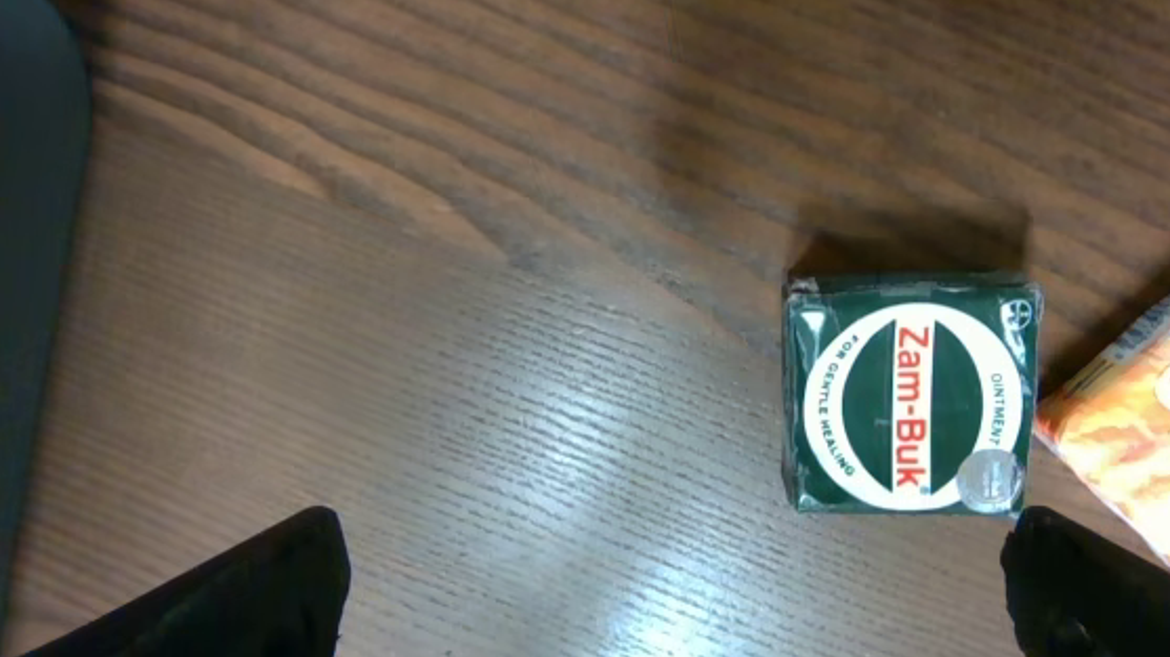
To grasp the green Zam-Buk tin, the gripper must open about 62 millimetres.
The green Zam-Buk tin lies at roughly 172 millimetres from the camera.
